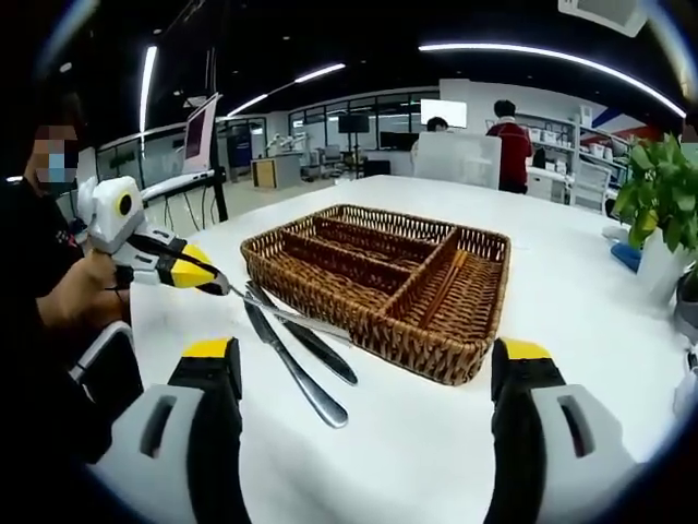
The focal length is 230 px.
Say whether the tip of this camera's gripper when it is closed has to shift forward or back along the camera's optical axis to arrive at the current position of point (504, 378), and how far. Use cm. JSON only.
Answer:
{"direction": "back", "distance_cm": 5.6}

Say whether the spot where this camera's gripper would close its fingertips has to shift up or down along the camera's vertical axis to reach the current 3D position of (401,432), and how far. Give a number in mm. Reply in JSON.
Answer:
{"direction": "down", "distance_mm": 85}

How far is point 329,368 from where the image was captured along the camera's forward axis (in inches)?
7.55

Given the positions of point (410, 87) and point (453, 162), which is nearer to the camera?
point (453, 162)

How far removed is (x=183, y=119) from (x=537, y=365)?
6504 mm

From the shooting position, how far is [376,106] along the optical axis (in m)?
4.891

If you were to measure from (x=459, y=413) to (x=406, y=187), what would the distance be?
84.9 centimetres

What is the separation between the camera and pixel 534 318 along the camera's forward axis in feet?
0.733

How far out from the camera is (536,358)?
7.1cm

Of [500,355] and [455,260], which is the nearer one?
[500,355]

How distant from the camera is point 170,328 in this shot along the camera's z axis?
0.699 ft

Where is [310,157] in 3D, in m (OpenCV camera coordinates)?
(-1.223, -2.129, 5.265)

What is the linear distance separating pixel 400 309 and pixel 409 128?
5391 millimetres

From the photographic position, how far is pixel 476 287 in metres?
0.285

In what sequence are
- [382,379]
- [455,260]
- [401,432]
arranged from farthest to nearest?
1. [455,260]
2. [382,379]
3. [401,432]

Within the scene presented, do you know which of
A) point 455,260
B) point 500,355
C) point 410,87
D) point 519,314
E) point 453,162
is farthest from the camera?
point 410,87

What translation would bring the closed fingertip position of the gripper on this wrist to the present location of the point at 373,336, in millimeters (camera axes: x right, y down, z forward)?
(1, 28, 72)

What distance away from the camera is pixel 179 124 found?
12.276ft

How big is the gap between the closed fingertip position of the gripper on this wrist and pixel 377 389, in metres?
0.080

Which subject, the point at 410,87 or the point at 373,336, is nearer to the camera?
the point at 373,336

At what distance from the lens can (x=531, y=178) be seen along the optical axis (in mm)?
2198

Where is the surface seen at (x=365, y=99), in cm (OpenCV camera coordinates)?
(13.2, -358.9, 491.3)

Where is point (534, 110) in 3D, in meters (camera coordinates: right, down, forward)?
(3.444, -2.655, 2.989)

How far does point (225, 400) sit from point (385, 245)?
0.328 meters

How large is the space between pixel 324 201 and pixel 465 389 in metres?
0.659

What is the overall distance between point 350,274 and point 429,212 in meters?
0.366

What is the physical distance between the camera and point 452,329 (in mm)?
223
